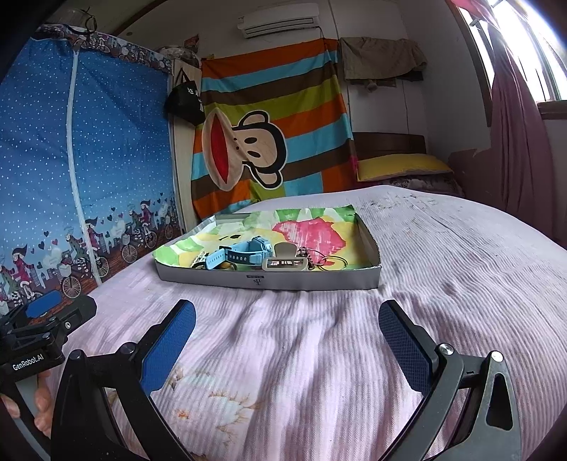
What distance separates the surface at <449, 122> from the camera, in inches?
42.1 in
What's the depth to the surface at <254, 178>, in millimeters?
1508 mm
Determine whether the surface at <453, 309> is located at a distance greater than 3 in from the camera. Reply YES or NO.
YES
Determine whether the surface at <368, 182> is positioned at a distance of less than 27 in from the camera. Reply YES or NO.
NO
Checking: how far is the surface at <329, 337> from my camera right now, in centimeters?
19.4 cm
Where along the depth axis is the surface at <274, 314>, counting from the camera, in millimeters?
245 mm
